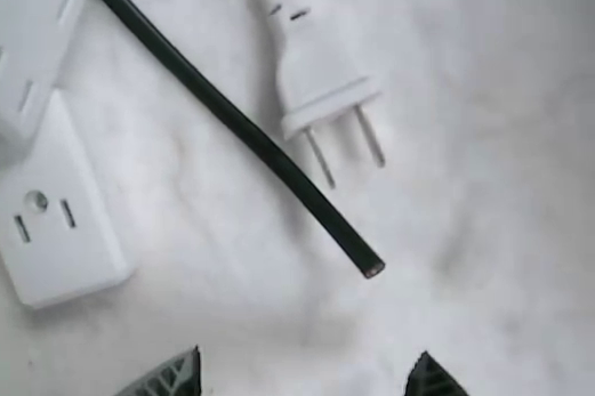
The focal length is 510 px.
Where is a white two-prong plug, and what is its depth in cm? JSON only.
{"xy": [322, 87], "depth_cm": 12.0}
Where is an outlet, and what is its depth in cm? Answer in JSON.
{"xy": [42, 207], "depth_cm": 12.3}
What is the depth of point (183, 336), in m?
0.146
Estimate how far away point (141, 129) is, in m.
0.136
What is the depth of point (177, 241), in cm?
14.1
